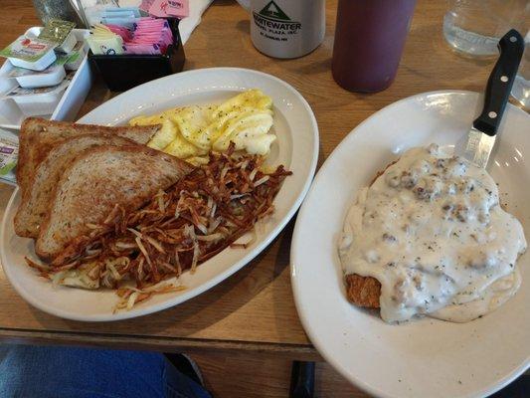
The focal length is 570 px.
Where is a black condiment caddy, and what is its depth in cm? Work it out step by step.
Position in the image: (140, 65)
Edges: (101, 76), (183, 51)
Size in pixels = sqrt((183 - 101)^2 + (76 - 51)^2) = 86 px
Real size ≈ 9.0 cm
Distance = focal length * real size / size in pixels = 570 * 9.0 / 86 = 59.7 cm
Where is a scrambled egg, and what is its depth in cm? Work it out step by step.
Position in the image: (214, 127)
Edges: (130, 124), (271, 119)
Size in pixels = sqrt((271 - 130)^2 + (124 - 119)^2) = 141 px
Real size ≈ 13.6 cm
Distance = focal length * real size / size in pixels = 570 * 13.6 / 141 = 55.0 cm
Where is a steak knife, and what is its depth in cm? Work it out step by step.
Position in the image: (494, 100)
Edges: (473, 163), (516, 31)
Size in pixels = sqrt((516 - 473)^2 + (163 - 31)^2) = 139 px
Real size ≈ 12.5 cm
Distance = focal length * real size / size in pixels = 570 * 12.5 / 139 = 51.3 cm
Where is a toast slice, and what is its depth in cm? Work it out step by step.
Position in the image: (102, 192)
Edges: (35, 248), (166, 154)
Size in pixels = sqrt((166 - 35)^2 + (248 - 154)^2) = 161 px
Real size ≈ 14.0 cm
Distance = focal length * real size / size in pixels = 570 * 14.0 / 161 = 49.6 cm
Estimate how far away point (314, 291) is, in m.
0.436
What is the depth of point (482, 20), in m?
0.623
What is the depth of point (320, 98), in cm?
60.4
